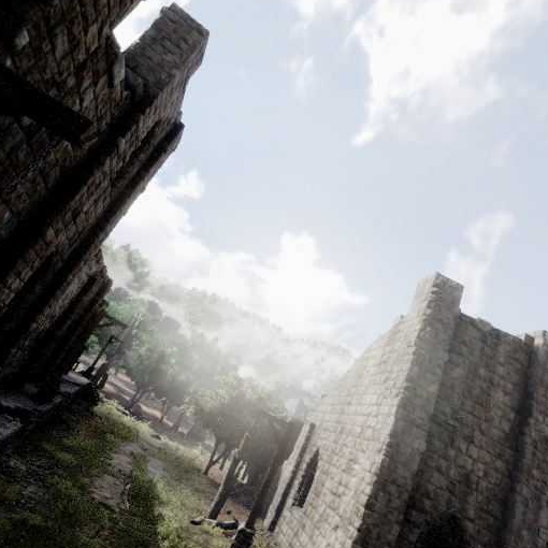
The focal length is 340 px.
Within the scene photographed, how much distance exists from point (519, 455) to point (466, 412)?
7.49 feet

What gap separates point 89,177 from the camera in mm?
9035

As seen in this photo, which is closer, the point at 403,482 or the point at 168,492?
the point at 403,482

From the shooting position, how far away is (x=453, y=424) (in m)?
11.8

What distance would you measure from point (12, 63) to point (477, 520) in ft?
53.4

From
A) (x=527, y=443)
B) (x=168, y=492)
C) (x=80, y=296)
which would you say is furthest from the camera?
(x=80, y=296)

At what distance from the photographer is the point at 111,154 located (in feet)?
30.9

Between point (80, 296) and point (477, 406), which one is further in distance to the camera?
point (80, 296)

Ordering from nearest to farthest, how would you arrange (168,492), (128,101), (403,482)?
(128,101)
(403,482)
(168,492)

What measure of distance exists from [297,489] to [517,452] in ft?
35.2

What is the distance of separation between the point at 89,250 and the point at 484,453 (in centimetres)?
1622

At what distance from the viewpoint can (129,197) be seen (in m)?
14.0

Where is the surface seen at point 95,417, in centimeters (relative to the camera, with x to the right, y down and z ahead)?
(-1404, 1143, 2699)

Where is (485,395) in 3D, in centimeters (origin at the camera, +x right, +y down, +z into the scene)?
(804, 467, 1247)

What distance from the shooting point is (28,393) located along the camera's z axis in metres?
16.1

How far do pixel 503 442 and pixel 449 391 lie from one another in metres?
2.61

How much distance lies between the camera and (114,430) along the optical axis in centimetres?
2441

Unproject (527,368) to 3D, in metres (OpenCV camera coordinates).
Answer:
(10.15, 3.80, 13.14)

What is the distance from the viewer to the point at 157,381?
4167cm

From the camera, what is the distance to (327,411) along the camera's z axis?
1905cm

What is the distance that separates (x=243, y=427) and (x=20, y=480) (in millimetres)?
16655

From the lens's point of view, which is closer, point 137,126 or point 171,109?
point 137,126

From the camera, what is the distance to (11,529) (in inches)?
285
